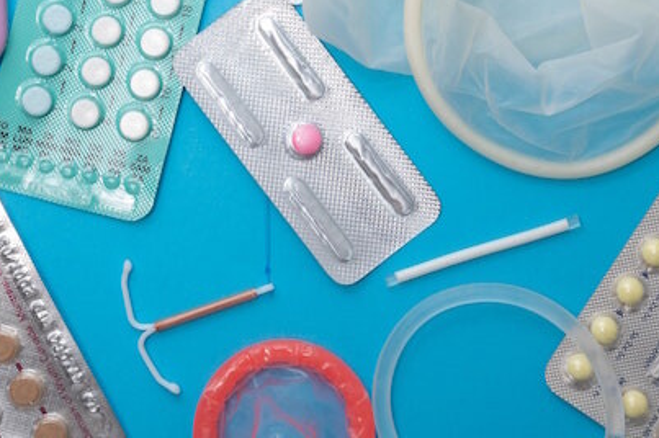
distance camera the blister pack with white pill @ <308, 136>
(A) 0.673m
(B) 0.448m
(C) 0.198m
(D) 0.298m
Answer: (D)
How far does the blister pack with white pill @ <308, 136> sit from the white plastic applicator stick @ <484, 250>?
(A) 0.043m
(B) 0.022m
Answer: (A)
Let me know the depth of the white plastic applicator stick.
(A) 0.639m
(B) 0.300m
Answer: (B)
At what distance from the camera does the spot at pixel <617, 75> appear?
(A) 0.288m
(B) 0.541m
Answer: (A)
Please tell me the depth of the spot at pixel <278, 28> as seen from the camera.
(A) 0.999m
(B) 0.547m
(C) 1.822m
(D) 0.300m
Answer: (D)
